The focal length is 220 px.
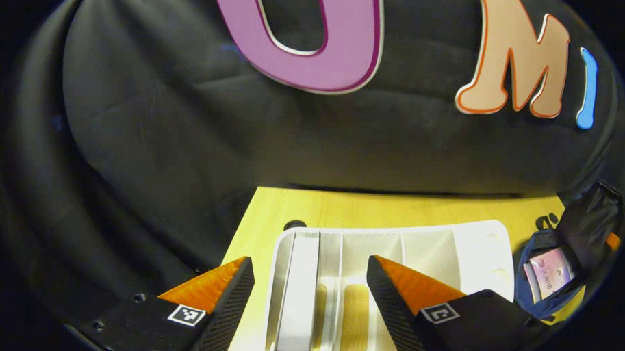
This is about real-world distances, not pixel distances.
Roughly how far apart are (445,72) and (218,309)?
0.384 metres

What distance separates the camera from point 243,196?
1.826 feet

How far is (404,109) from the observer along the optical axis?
1.037 ft

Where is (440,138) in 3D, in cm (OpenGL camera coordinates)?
(23.4, 7.5, -34.6)

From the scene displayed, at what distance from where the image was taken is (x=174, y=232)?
0.483m

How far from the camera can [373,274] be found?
134 mm

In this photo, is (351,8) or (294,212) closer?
(351,8)

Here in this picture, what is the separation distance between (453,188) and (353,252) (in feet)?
1.126

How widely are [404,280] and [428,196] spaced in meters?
0.502

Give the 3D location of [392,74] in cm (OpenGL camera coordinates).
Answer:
(11.7, 16.5, -27.2)

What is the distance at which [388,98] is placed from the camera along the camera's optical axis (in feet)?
1.008

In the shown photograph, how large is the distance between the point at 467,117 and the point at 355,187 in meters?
0.315

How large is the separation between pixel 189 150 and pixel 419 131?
0.453 meters

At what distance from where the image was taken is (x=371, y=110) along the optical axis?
0.331 meters

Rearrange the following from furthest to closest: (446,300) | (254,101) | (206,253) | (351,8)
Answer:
(206,253)
(254,101)
(351,8)
(446,300)

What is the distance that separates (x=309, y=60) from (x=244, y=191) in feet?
1.320

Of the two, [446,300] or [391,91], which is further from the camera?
[391,91]

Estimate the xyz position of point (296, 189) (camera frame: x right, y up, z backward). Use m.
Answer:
(-0.041, -0.043, -0.575)

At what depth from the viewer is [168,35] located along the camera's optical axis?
0.233m

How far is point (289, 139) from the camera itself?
414 millimetres

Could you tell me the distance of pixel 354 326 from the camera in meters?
0.311

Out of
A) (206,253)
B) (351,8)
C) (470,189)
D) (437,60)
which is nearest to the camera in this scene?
(351,8)

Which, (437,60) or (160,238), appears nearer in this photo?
(437,60)
